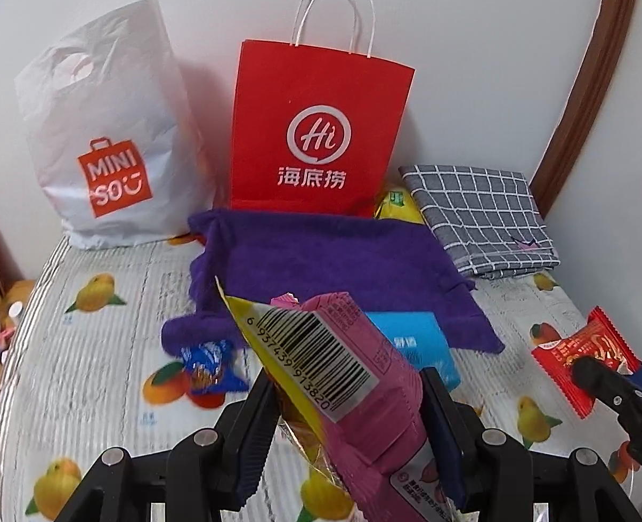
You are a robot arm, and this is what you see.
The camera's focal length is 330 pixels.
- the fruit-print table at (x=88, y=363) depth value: 10.4 inches
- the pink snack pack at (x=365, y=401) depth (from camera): 3.1 inches
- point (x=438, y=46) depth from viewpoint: 17.4 inches
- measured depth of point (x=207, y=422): 9.9 inches
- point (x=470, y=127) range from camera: 22.0 inches
